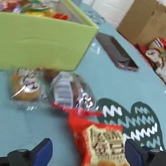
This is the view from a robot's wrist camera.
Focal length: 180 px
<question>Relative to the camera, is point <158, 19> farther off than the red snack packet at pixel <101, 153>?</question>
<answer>yes</answer>
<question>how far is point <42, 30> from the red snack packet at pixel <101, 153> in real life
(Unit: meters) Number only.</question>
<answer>0.171</answer>
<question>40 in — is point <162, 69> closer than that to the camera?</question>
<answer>yes</answer>
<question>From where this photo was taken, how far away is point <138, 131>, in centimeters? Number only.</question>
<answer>28.8</answer>
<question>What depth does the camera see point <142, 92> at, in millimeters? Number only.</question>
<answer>392</answer>
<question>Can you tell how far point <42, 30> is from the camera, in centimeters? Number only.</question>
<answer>23.5</answer>
